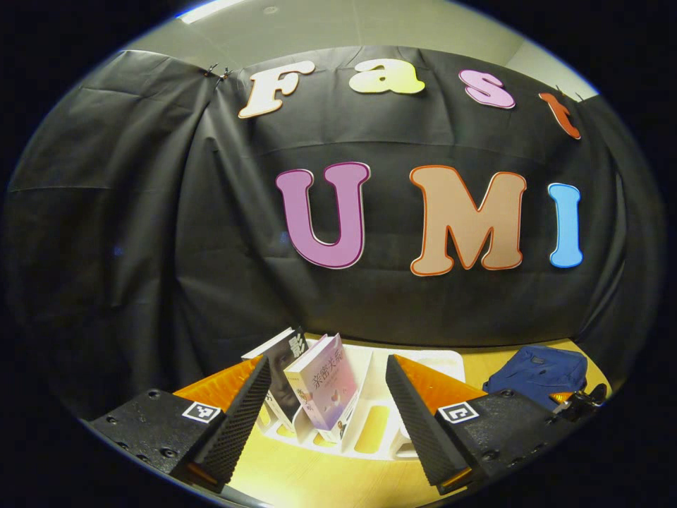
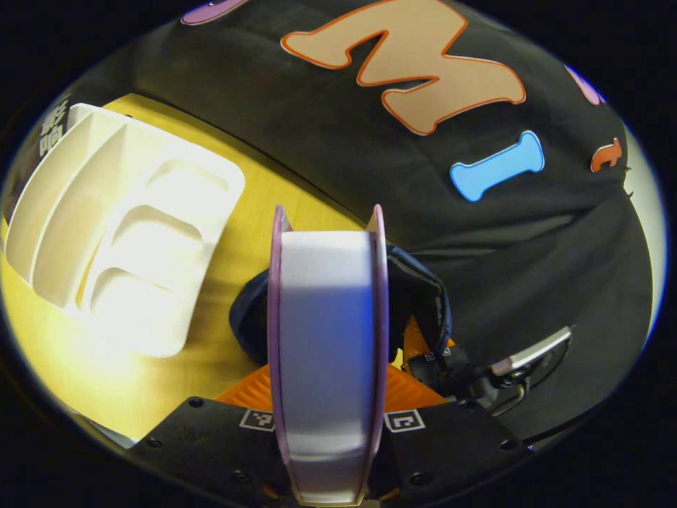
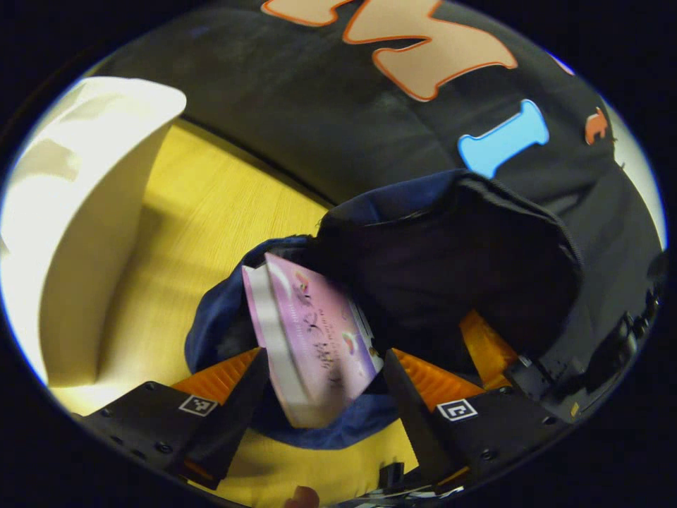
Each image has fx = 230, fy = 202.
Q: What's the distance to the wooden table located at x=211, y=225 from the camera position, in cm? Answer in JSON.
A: {"value_cm": 29.5}
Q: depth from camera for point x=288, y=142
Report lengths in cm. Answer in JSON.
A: {"value_cm": 36.4}
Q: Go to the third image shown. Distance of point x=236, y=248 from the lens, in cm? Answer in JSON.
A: {"value_cm": 31.5}
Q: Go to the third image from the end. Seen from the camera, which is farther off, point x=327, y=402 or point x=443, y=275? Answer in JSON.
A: {"value": "point x=443, y=275"}
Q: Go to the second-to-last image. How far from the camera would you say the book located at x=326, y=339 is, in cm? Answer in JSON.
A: {"value_cm": 7.5}
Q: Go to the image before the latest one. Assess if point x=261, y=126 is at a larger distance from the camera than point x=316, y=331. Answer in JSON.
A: {"value": true}
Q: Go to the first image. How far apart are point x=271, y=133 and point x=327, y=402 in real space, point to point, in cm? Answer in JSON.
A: {"value_cm": 87.6}
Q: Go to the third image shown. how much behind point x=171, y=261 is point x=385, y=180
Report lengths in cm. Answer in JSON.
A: {"value_cm": 21.3}
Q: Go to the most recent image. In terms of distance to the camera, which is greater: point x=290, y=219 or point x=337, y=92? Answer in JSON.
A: {"value": "point x=290, y=219"}
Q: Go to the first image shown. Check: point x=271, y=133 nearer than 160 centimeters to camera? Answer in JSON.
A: {"value": true}
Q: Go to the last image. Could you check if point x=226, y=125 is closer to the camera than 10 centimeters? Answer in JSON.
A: {"value": false}
